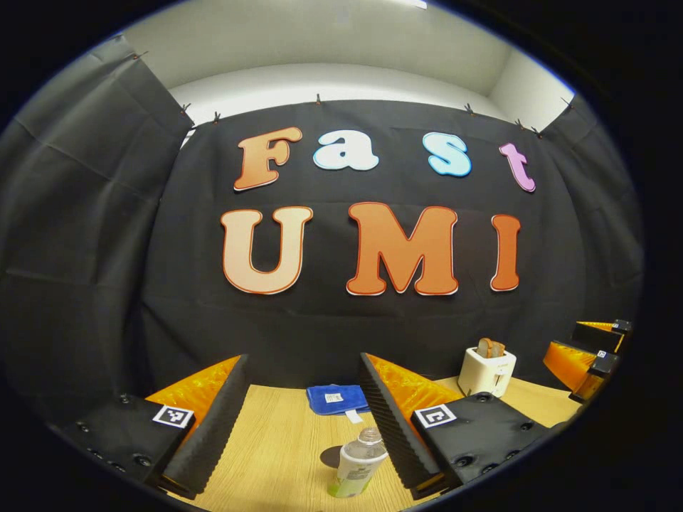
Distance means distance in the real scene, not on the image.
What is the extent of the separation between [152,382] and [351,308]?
83.8 cm

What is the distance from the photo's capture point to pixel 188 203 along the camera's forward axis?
2.161 ft

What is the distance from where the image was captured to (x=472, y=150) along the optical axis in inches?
27.96

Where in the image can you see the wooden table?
[282,447]

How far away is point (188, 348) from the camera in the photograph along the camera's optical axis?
1.880ft

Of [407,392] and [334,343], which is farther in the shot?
[334,343]

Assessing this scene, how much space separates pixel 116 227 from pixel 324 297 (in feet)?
2.40

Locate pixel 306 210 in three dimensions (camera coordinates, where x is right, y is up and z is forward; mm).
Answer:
(-98, 153, 649)

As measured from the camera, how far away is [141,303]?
22.54 inches

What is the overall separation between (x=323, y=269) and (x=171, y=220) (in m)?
0.59

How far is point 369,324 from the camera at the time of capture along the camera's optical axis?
23.99 inches

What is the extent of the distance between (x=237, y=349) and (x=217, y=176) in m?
0.68

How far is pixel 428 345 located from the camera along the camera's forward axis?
616 millimetres

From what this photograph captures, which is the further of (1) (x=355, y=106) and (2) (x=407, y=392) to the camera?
(1) (x=355, y=106)

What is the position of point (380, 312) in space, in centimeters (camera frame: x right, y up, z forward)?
(11.2, -17.7, 61.3)

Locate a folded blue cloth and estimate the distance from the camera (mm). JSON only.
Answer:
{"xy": [337, 399], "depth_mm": 526}

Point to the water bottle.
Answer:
(356, 462)

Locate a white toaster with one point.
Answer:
(486, 371)

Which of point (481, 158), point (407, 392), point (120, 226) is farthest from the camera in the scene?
point (481, 158)

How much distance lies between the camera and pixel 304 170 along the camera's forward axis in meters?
0.69

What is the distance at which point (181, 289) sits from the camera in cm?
60.1
